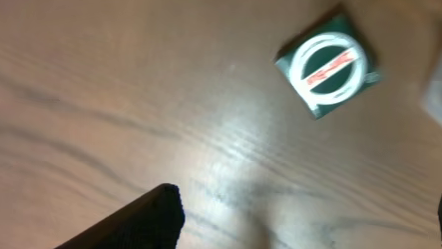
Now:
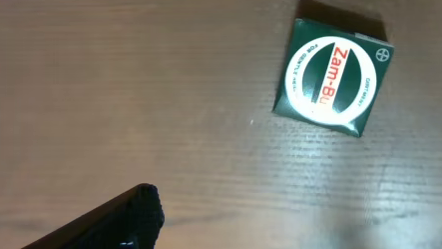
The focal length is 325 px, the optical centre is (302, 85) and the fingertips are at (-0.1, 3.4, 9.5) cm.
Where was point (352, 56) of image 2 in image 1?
[351, 65]
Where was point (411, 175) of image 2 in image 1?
[331, 163]
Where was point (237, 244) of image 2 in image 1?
[168, 164]
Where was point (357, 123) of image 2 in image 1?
[321, 109]
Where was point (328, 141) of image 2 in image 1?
[284, 110]
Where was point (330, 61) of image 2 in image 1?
[336, 57]
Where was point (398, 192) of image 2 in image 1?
[317, 173]
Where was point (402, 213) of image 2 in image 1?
[313, 192]
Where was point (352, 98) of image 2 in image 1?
[330, 91]
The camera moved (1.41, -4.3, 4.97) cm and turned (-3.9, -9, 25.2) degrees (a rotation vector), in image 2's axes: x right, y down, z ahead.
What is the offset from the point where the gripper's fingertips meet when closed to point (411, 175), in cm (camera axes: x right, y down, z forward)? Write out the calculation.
Same point in image 1: (331, 163)
Lens distortion: small
Without the rotation = (331, 163) rotated by (3.9, 9, -25.2) degrees = (408, 112)
Disparity in y = 112 - 175 = -63 px
Pixels from centre = 112 - 85 = 27 px
Depth = (focal length · move down - pixels from centre · move ahead) / disparity = (325 · (-4.3) - 27 · 4.97) / (-63) = (-1397.5 - 134.19) / (-63) = -1531.69 / (-63) = 24.3 cm
Right of the camera = (x - centre x) · depth / focal length = (411 - 302) · 24.3 / 325 = 8.1 cm
Down from the camera = (y - centre y) · depth / focal length = (175 - 85) · 24.3 / 325 = 6.7 cm
Offset = (right, down, depth) - fingertips = (8.1, 6.7, 24.3) - (-0.1, 3.4, 9.5) = (8.2, 3.3, 14.8) cm
Is that point where the fingertips would close? no
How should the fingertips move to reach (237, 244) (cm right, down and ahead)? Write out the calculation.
Same point in image 1: (168, 164)
Lens distortion: small
Without the rotation = (168, 164) rotated by (3.9, 9, -25.2) degrees = (263, 175)
Disparity in y = 175 - 244 = -69 px
Pixels from centre = 175 - 85 = 90 px
Depth = (focal length · move down - pixels from centre · move ahead) / disparity = (325 · (-4.3) - 90 · 4.97) / (-69) = (-1397.5 - 447.3) / (-69) = -1844.8 / (-69) = 26.7 cm
Right of the camera = (x - centre x) · depth / focal length = (237 - 302) · 26.7 / 325 = -5.3 cm
Down from the camera = (y - centre y) · depth / focal length = (244 - 85) · 26.7 / 325 = 13.1 cm
Offset = (right, down, depth) - fingertips = (-5.3, 13.1, 26.7) - (-0.1, 3.4, 9.5) = (-5.2, 9.7, 17.2) cm
Is that point where the fingertips would close? no
